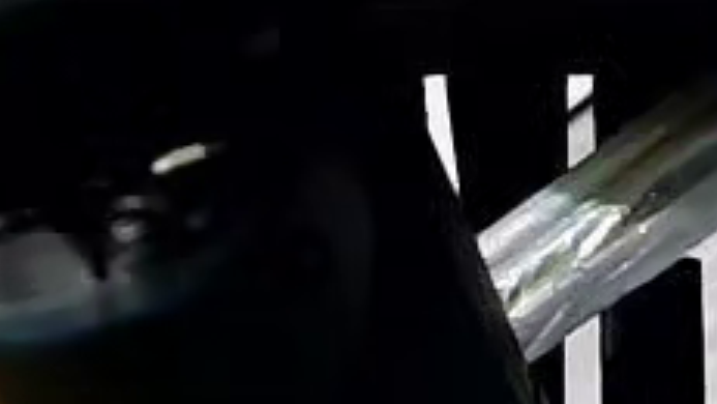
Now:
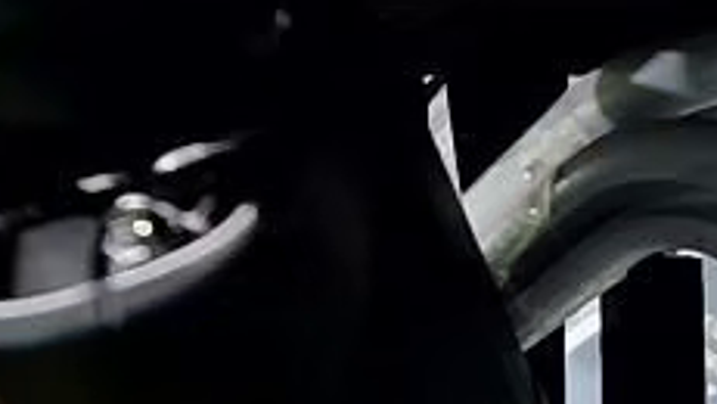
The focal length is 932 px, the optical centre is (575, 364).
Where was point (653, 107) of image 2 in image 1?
moved
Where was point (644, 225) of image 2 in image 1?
moved
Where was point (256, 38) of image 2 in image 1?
on the gripper
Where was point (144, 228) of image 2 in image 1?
moved
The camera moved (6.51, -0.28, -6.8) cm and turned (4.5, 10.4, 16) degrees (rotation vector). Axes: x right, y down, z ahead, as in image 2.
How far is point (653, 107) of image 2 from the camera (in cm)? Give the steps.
Match in image 1: it moved, so can't triangulate
Depth by eye ~ 7.3 cm
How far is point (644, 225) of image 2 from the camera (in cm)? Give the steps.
Match in image 1: it moved, so can't triangulate
Depth by eye ~ 7.6 cm
